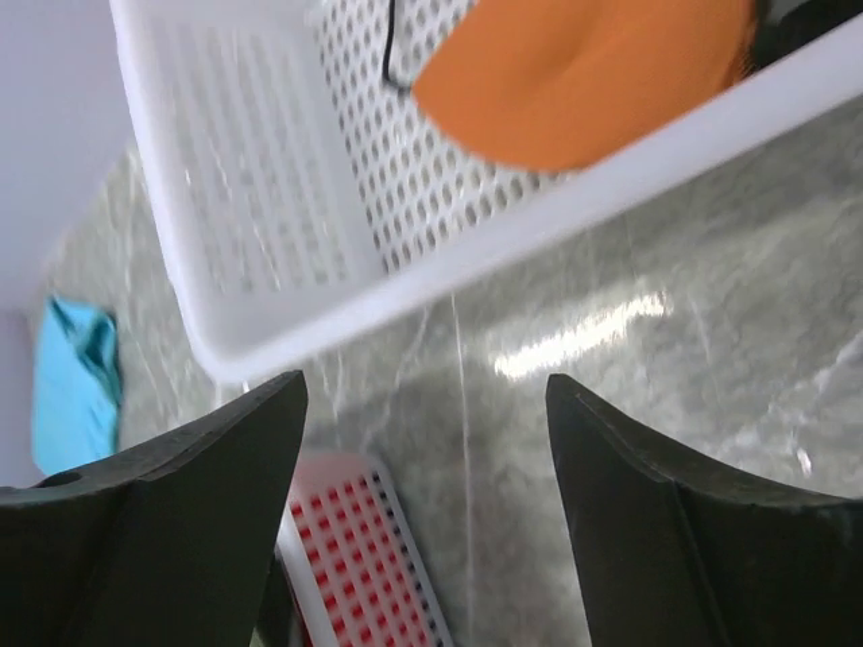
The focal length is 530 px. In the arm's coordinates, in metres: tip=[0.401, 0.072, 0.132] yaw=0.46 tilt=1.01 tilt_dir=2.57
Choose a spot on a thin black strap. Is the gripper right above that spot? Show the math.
Thin black strap: pixel (391, 81)
Going straight down, the gripper lands at: (597, 349)
Gap right in the picture ≈ -0.122 m
Gap up in the picture ≈ 0.145 m
Picture right, in the arm's axes = (cos(yaw), sin(yaw)) = (cos(0.46), sin(0.46)) = (0.896, 0.444)
Picture up, in the arm's axes = (-sin(yaw), cos(yaw)) = (-0.444, 0.896)
Move = gap right · picture right + gap up · picture up = -0.122 · (0.896, 0.444) + 0.145 · (-0.444, 0.896) = (-0.174, 0.076) m
New position = tip + move = (0.401, 0.072) + (-0.174, 0.076) = (0.227, 0.148) m
Length of the move = √((-0.174)² + 0.076²) = 0.190 m
Lined up (within 0.02 m)? 0.190 ≥ 0.02, so no
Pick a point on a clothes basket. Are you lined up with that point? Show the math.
Clothes basket: pixel (318, 212)
Going straight down, the gripper lands at: (597, 349)
Gap right in the picture ≈ -0.156 m
Gap up in the picture ≈ 0.072 m
Picture right, in the arm's axes = (cos(yaw), sin(yaw)) = (cos(0.46), sin(0.46)) = (0.896, 0.444)
Picture up, in the arm's axes = (-sin(yaw), cos(yaw)) = (-0.444, 0.896)
Move = gap right · picture right + gap up · picture up = -0.156 · (0.896, 0.444) + 0.072 · (-0.444, 0.896) = (-0.172, -0.005) m
New position = tip + move = (0.401, 0.072) + (-0.172, -0.005) = (0.229, 0.067) m
Length of the move = √((-0.172)² + (-0.005)²) = 0.172 m
Lined up (within 0.02 m)? 0.172 ≥ 0.02, so no
